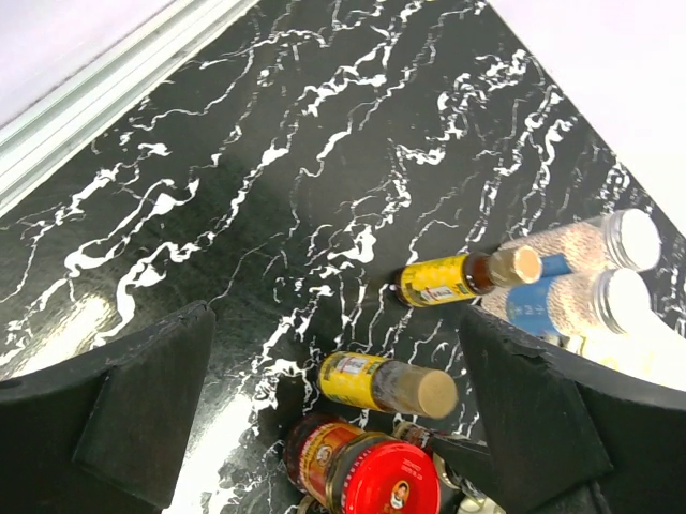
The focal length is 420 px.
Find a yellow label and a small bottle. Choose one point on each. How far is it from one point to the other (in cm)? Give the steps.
Yellow label: pixel (346, 374), depth ~ 32.1 cm
Small bottle: pixel (465, 275), depth ~ 33.7 cm
Difference in the image plane ~ 12.2 cm
Depth difference = 33.7 - 32.1 = 1.6 cm
Total distance = sqrt(difference in the image plane**2 + depth difference**2) = sqrt(12.2**2 + 1.6**2) = 12.3 cm
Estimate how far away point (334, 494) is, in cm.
24.8
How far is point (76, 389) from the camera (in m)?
0.072
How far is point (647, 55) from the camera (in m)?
0.518
